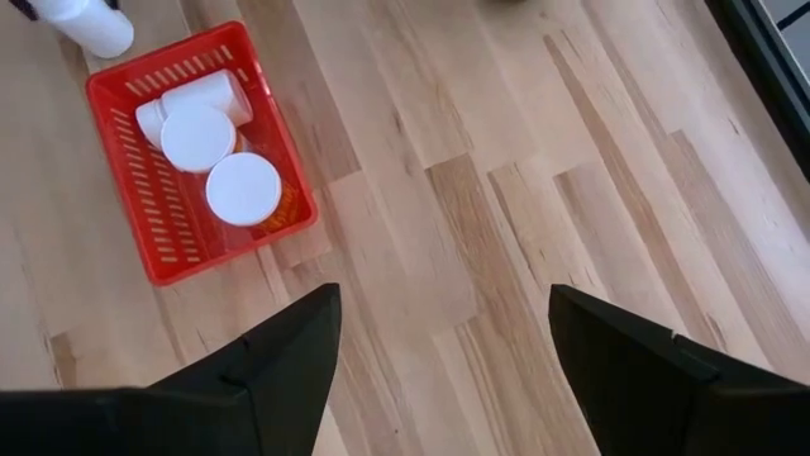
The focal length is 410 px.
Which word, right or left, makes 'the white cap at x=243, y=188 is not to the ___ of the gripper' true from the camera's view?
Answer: right
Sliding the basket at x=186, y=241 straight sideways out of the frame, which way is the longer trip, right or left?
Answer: right
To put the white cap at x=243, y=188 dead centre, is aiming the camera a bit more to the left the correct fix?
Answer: yes
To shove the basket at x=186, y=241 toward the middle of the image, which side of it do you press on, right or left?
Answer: left
